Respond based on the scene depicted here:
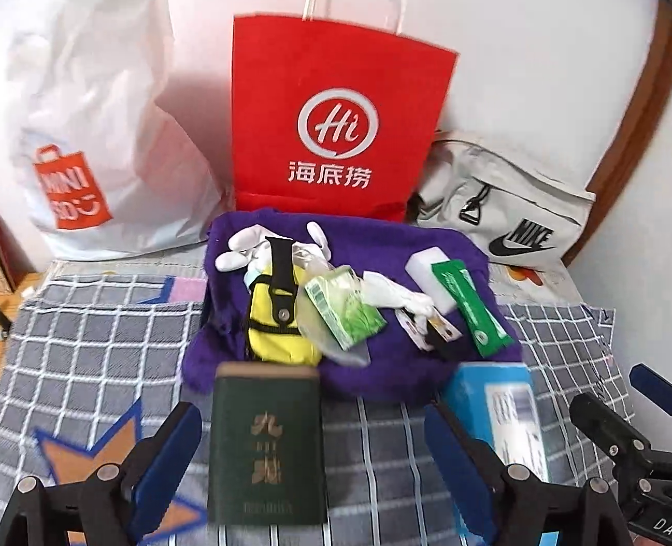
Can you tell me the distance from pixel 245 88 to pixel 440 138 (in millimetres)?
258

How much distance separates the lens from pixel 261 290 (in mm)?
290

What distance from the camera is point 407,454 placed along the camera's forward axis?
252mm

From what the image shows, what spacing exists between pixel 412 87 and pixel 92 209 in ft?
1.15

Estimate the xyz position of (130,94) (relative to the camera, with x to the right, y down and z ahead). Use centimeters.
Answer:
(-16.5, -15.9, 19.5)

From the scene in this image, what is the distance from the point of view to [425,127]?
1.082 feet

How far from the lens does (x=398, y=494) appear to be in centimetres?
22.4

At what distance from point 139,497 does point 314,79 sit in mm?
341

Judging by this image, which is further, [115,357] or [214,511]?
[115,357]

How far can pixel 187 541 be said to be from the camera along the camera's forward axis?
0.528 feet

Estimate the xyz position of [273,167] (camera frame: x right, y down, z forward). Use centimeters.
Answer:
(-7.1, -12.6, 35.5)

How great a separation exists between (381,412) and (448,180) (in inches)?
12.42

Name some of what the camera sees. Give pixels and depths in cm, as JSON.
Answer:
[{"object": "yellow pouch", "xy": [277, 324], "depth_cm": 28.0}]

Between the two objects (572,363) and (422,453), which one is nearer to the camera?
(422,453)

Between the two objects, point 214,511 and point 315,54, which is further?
point 315,54

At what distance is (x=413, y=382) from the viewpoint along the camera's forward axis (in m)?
0.27

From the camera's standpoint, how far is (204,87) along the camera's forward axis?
1.158ft

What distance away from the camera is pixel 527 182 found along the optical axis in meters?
0.39
